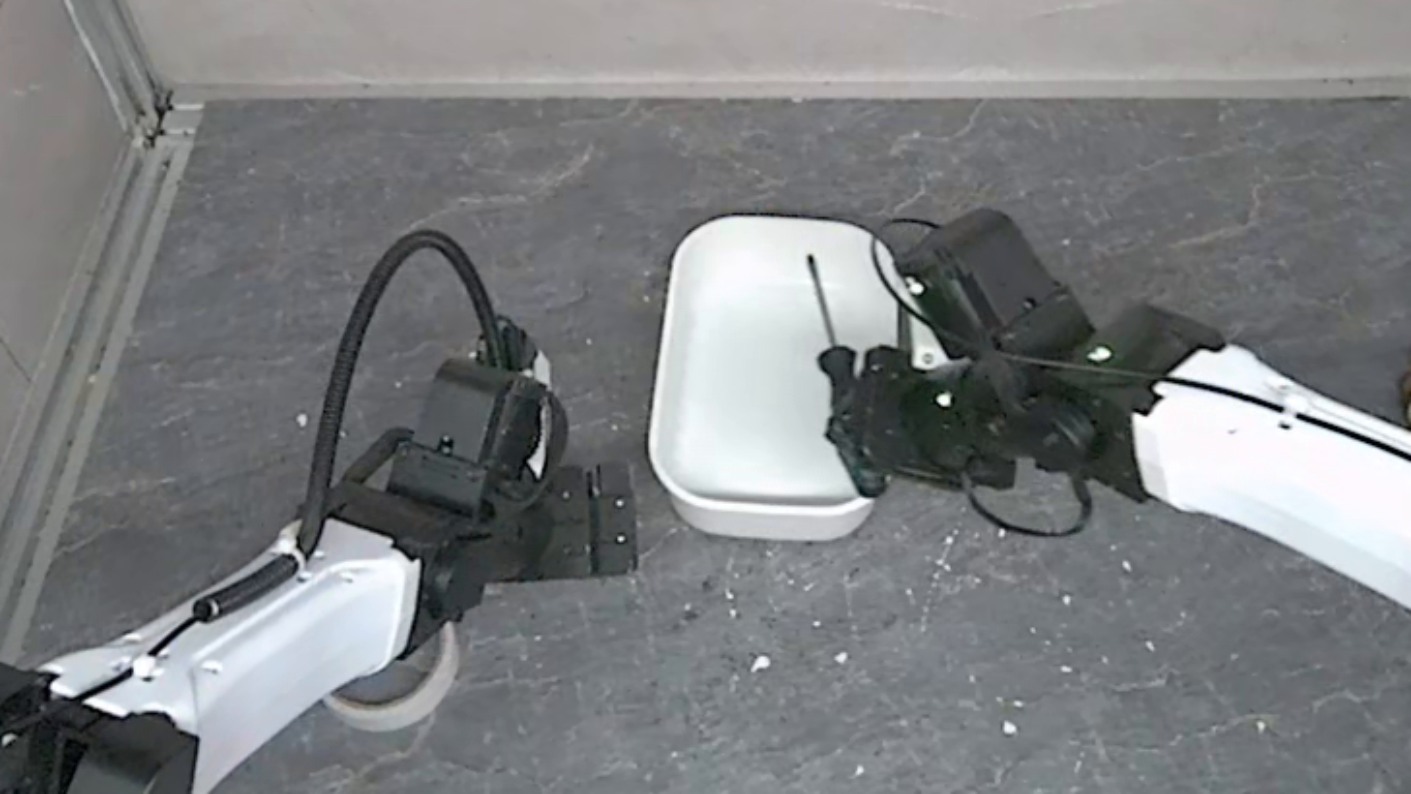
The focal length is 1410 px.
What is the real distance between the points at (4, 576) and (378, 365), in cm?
28.4
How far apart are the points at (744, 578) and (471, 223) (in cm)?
37.7
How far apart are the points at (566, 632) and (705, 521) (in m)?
0.115
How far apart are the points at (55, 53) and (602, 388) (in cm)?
54.2
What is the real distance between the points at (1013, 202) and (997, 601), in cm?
34.9
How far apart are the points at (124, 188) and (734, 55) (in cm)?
54.5
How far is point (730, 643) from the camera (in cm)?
91.4
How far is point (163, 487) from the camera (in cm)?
99.1
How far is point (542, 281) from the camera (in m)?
1.100
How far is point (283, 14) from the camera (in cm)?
118.9
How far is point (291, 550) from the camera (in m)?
0.582
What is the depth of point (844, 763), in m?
0.871
